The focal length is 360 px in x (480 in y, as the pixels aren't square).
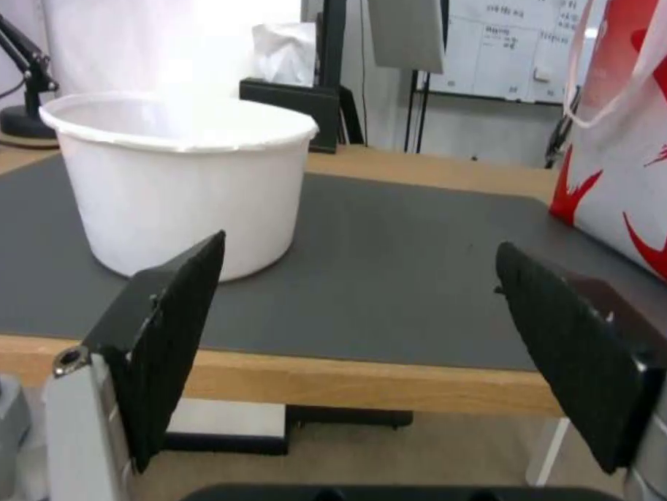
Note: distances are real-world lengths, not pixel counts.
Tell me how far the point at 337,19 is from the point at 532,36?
248.7 cm

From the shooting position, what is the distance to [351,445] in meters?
1.182

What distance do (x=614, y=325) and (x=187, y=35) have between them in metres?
0.890

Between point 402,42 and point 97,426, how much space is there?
6.694 feet

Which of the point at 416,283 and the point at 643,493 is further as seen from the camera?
the point at 416,283

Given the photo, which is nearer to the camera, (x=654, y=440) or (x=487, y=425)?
(x=654, y=440)

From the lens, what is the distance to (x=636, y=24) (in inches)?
14.72

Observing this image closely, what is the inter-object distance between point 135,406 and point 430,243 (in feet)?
1.252

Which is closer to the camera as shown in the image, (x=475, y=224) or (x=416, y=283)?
(x=416, y=283)

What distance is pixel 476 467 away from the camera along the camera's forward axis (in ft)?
3.788

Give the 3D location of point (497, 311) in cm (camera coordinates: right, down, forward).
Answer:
(15.0, 4.2, 32.2)

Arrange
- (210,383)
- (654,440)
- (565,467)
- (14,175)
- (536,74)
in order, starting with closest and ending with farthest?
(654,440), (210,383), (14,175), (565,467), (536,74)

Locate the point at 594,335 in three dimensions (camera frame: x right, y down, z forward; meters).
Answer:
(0.063, 0.015, 0.085)

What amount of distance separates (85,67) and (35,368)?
30.06 inches

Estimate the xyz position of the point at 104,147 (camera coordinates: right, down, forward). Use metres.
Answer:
(-0.162, -0.055, 0.248)

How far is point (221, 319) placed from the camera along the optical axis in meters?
0.275

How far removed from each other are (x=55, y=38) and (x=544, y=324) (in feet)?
3.372

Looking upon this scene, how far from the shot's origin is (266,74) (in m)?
0.758

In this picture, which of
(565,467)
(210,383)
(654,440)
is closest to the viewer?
(654,440)

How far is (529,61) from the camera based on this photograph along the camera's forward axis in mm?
2771

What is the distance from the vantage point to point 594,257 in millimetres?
433

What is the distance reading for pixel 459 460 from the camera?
117.2cm

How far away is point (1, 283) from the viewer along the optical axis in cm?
27.7
